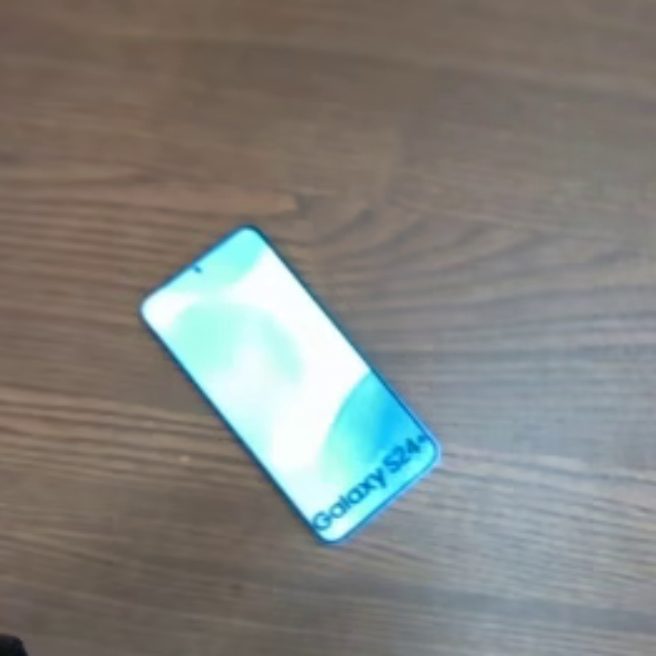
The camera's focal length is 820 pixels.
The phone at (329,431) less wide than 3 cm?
no

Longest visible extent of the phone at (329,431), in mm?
approx. 157 mm

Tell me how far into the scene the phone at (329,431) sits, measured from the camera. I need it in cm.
approx. 40.6 cm

